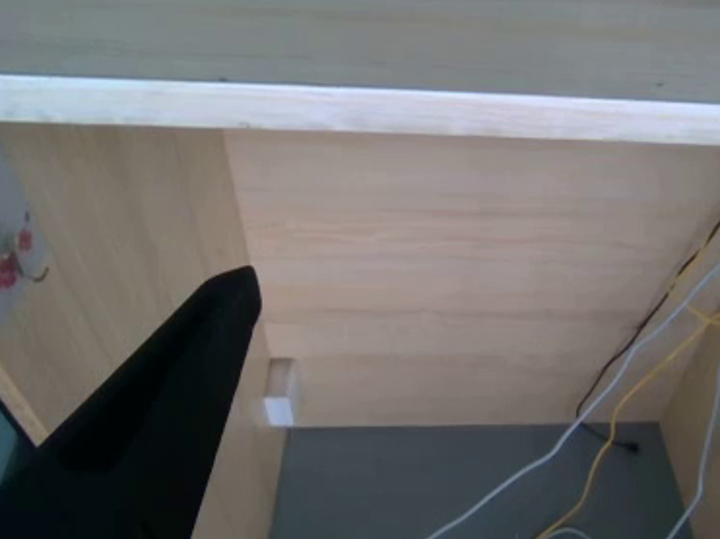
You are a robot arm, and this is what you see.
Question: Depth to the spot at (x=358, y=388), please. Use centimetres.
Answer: 112.5 cm

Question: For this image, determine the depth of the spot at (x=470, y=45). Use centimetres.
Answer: 27.1 cm

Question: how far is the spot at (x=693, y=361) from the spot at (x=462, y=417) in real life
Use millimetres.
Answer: 431 mm

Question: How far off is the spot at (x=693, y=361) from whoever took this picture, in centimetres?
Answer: 101.0 cm

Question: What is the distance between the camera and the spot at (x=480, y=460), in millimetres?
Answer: 1123 mm

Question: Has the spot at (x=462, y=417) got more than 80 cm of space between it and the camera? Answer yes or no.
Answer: yes

